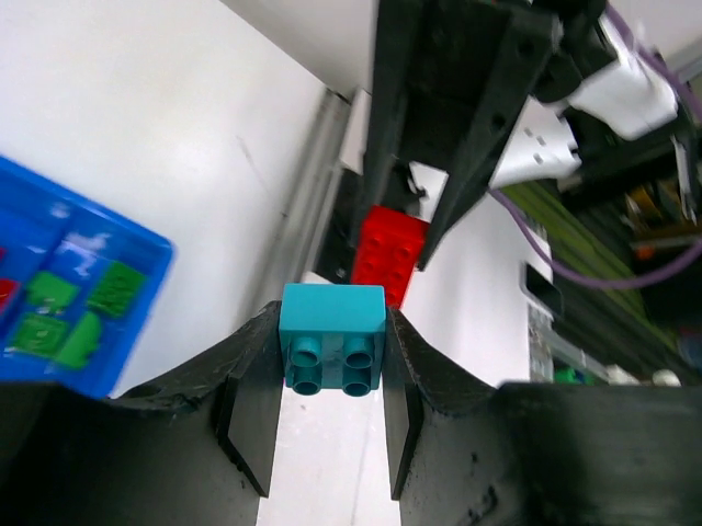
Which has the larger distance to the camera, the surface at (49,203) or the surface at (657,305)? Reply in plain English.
The surface at (657,305) lies farther out.
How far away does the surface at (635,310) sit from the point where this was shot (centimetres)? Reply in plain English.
Around 367.3 centimeters.
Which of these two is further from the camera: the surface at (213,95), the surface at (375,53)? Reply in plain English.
The surface at (213,95) is further away.
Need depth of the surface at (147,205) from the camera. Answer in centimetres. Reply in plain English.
47.7 centimeters from the camera.
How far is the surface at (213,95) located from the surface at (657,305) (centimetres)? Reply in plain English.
I get 445.3 centimeters.
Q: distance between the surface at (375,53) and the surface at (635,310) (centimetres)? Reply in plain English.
Best guess: 426.5 centimeters.
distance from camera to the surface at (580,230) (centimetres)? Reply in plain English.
That's 349.8 centimeters.
